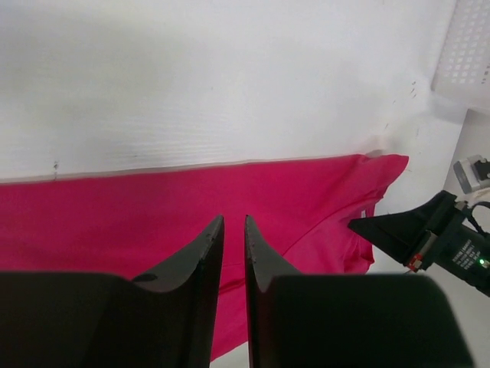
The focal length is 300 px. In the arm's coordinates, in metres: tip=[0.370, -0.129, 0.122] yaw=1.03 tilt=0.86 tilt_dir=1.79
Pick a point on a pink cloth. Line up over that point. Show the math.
Pink cloth: pixel (118, 225)
Where the gripper would land: (145, 172)
Offset right in the image ≈ -0.024 m
Offset up in the image ≈ -0.040 m
Image right, in the arm's axes = (cos(yaw), sin(yaw)) = (cos(1.03), sin(1.03)) = (0.515, 0.857)
Image up, in the arm's axes = (-sin(yaw), cos(yaw)) = (-0.857, 0.515)
Move = offset right × image right + offset up × image up = -0.024 × (0.515, 0.857) + (-0.040) × (-0.857, 0.515) = (0.022, -0.041) m
New position = tip + move = (0.370, -0.129) + (0.022, -0.041) = (0.392, -0.170) m
Distance to move = √(0.022² + (-0.041)²) = 0.047 m
Already lined up (within 0.02 m)? 0.047 ≥ 0.02, so no
